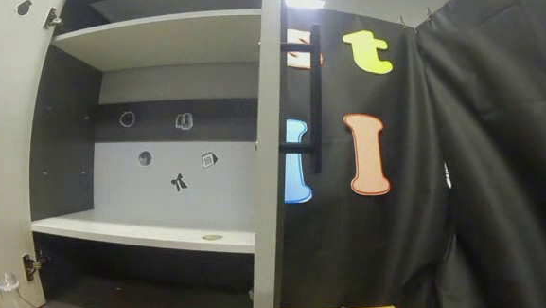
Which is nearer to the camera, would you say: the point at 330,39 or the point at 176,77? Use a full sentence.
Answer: Looking at the point at 330,39 and the point at 176,77, the camera sits closer to the point at 176,77.
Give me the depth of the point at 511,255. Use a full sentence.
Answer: Measured from the camera, the point at 511,255 is 65.8 cm away.
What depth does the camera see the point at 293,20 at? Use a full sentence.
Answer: The point at 293,20 lies at roughly 116.3 cm from the camera.
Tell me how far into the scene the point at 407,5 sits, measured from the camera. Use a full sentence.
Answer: The depth of the point at 407,5 is 130.1 cm.
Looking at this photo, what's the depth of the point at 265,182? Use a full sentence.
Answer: The point at 265,182 has a depth from the camera of 21.7 cm.
